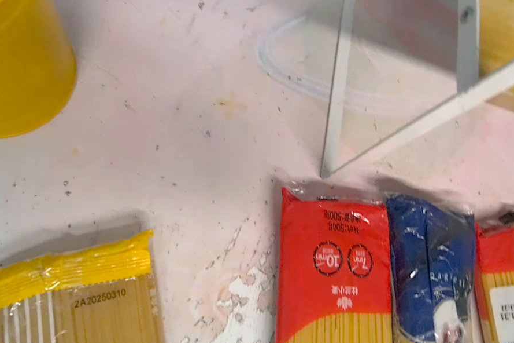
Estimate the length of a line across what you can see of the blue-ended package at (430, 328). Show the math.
True size: about 5.6 cm
Opposite edges: (395, 330), (471, 326)
Size in pixels = sqrt((471 - 395)^2 + (330 - 326)^2) = 76 px
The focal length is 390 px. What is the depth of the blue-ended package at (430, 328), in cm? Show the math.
Depth = focal length * true size / size in pixels = 390 * 5.6 / 76 = 28.7 cm
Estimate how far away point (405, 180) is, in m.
0.336
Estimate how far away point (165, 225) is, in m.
0.268
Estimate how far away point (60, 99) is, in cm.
25.6
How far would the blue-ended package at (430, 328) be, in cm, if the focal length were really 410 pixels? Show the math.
Depth = focal length * true size / size in pixels = 410 * 5.6 / 76 = 30.2 cm
